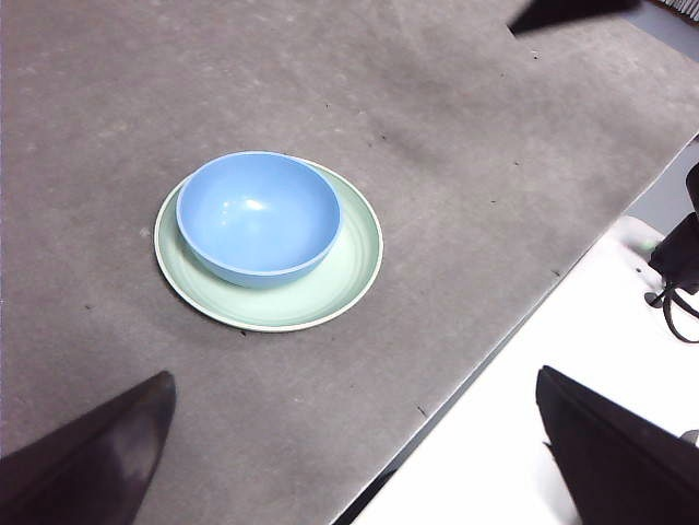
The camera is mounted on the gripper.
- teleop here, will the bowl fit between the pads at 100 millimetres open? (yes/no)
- No
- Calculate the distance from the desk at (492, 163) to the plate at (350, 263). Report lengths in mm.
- 249 millimetres
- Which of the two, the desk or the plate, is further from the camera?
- The desk
